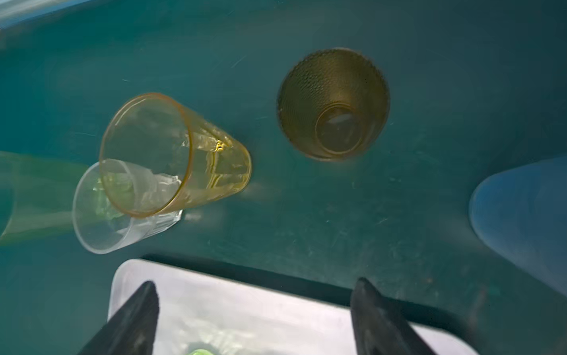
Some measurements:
**Question:** in the picture how much farther away the spot at pixel column 227, row 354 is than the spot at pixel column 511, row 119
I need it in millimetres.
**Answer:** 48mm

**Question:** in the picture how much farther away the spot at pixel column 295, row 0 is than the spot at pixel column 437, row 240
I need it in millimetres.
**Answer:** 40mm

**Question:** Let me know the depth of the spot at pixel column 399, row 159. I need it in millimetres.
**Answer:** 266mm

**Question:** Distance between the spot at pixel column 336, row 331 and the spot at pixel column 511, row 119 please
I need it in millimetres.
**Answer:** 228mm

